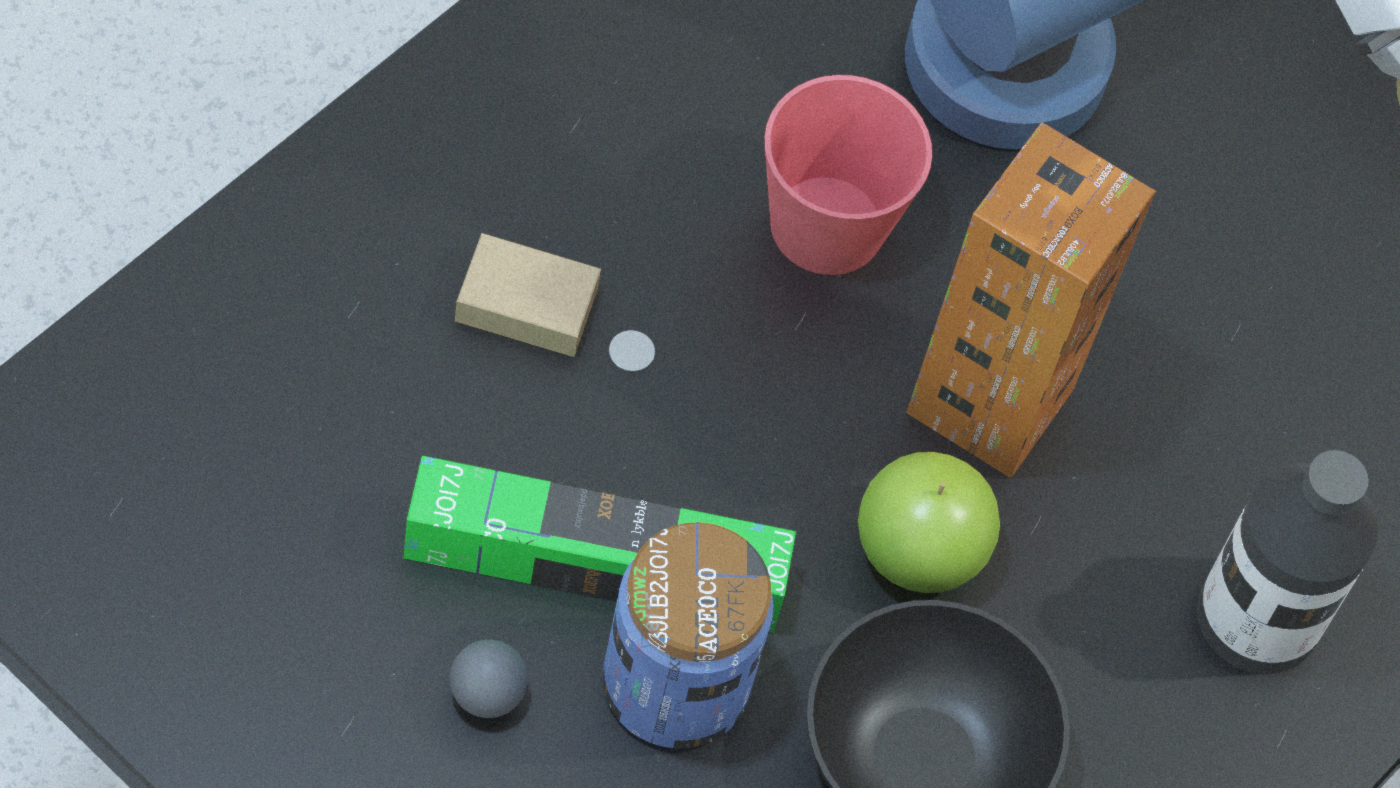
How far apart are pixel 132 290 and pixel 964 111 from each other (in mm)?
472

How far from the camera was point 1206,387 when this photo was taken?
204.1 cm

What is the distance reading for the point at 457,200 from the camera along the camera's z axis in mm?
2046

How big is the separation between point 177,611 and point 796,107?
431 millimetres

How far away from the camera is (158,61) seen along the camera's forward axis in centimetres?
297.7

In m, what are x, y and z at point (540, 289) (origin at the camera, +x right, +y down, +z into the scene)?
(-0.086, -0.056, 1.998)

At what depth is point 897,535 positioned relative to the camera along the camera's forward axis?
1913 millimetres

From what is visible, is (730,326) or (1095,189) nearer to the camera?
(1095,189)

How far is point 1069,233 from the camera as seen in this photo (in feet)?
5.998

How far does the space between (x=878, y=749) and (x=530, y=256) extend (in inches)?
13.00

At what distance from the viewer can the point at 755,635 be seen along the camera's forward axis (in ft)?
5.965

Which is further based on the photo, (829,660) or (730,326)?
(730,326)

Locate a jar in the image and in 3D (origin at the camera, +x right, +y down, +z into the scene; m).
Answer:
[687,635], at (-0.006, 0.117, 1.803)

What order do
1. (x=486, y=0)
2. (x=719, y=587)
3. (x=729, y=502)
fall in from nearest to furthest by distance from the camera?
(x=719, y=587)
(x=729, y=502)
(x=486, y=0)

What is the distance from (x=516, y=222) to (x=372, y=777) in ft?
1.110

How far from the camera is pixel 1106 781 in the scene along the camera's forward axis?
1.923 meters

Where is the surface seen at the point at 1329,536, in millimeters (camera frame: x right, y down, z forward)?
(314, 71, 1849)

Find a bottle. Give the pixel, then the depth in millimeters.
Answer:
[1289,563], 1860 millimeters

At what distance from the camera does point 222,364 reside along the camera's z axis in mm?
1982
